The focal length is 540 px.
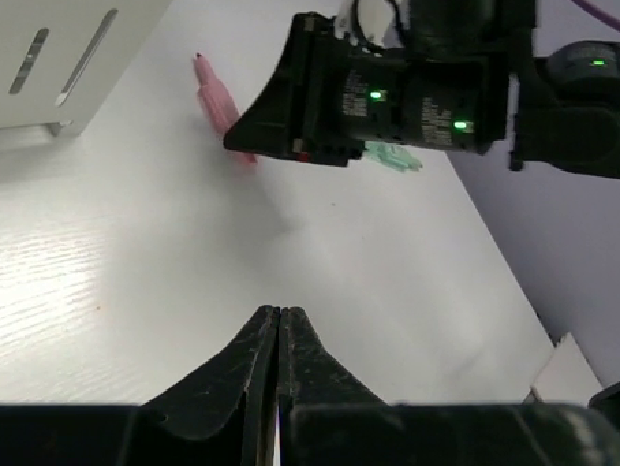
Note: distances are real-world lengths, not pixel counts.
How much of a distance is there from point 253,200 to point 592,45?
257mm

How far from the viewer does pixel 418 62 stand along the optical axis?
13.16 inches

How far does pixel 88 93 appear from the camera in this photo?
1.023ft

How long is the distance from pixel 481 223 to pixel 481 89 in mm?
449

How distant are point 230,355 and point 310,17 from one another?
301 millimetres

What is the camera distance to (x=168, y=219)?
370 millimetres

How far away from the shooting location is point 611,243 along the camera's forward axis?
2.333 ft

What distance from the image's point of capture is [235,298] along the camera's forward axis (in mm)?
378

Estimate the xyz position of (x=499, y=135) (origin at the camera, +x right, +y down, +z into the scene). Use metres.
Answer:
(0.116, -0.059, 0.332)

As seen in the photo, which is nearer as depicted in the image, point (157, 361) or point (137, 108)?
point (157, 361)

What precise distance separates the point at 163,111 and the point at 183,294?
0.499 feet

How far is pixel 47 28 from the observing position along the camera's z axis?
0.808 feet

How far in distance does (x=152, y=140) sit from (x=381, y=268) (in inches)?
9.75

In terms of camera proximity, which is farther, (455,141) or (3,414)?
(455,141)

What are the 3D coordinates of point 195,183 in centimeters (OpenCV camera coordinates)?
(-8.6, -3.7, 40.3)

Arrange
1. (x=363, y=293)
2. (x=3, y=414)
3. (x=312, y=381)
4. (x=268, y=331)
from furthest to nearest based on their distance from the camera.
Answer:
(x=363, y=293)
(x=268, y=331)
(x=312, y=381)
(x=3, y=414)

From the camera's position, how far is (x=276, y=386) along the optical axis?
3.69 inches

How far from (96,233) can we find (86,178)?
3.9cm

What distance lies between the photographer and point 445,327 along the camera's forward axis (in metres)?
0.55

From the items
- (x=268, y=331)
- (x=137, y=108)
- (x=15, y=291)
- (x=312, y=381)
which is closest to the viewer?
(x=312, y=381)

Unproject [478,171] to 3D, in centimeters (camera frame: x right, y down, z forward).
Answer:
(24.8, -9.0, 79.7)

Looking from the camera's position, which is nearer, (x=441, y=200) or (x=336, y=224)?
(x=336, y=224)

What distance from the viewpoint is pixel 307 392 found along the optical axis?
0.08m
